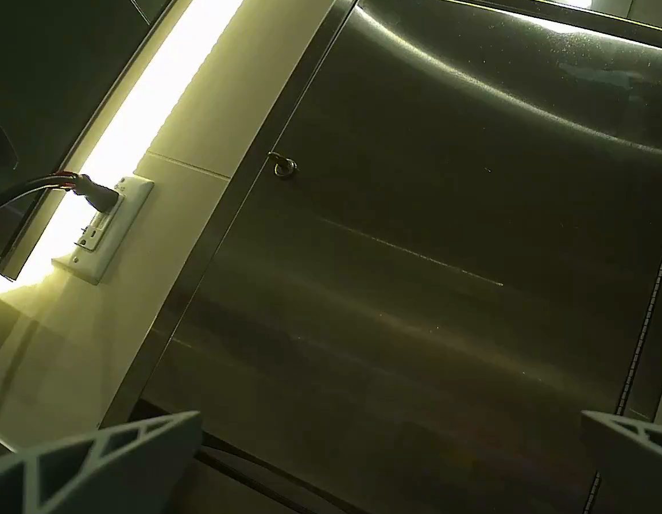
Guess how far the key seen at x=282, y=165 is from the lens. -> 56.7 centimetres.
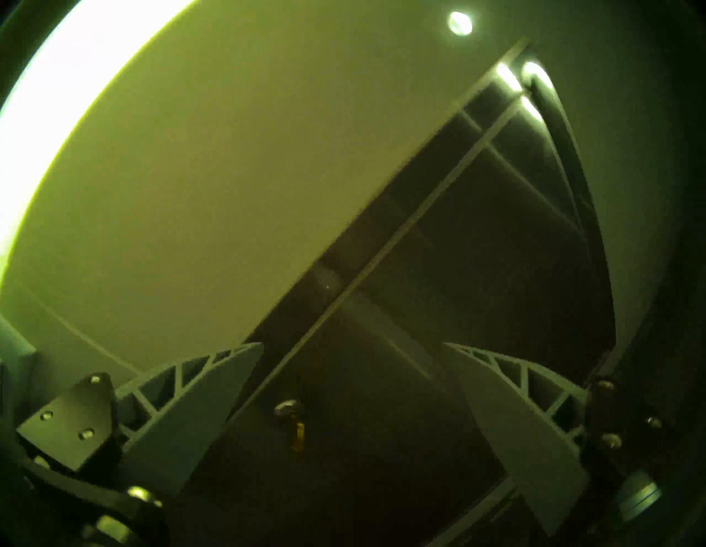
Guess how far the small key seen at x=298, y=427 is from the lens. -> 15.8 centimetres.
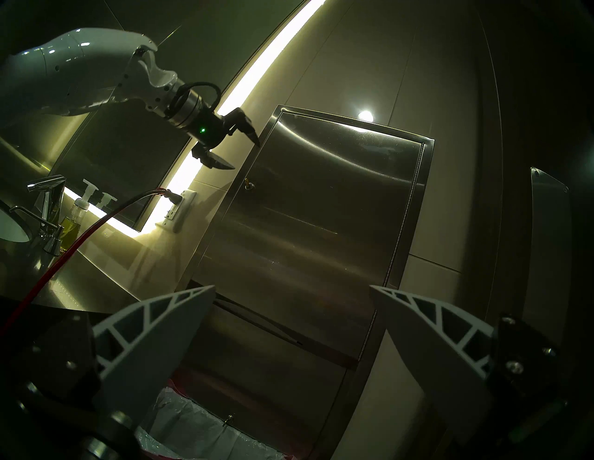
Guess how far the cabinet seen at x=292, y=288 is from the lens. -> 45.8 centimetres.
